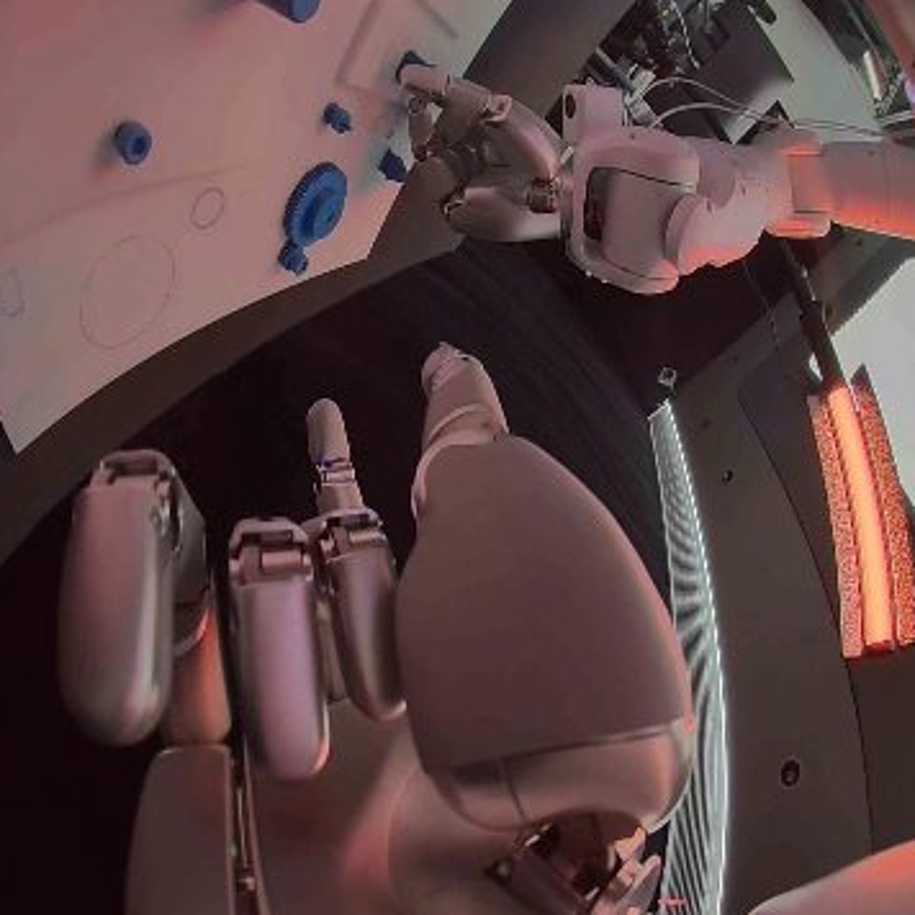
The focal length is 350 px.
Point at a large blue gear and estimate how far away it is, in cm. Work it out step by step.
Location: (312, 214)
Edge pixels: (296, 245), (336, 164)
Size in the image = √((336 - 296)² + (245 - 164)²) = 90 px
Real size ≈ 6.0 cm
Distance = focal length · real size / size in the image = 350 · 6.0 / 90 = 23.3 cm
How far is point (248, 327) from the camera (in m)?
0.301
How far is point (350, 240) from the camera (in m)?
0.340
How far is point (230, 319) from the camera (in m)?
0.266
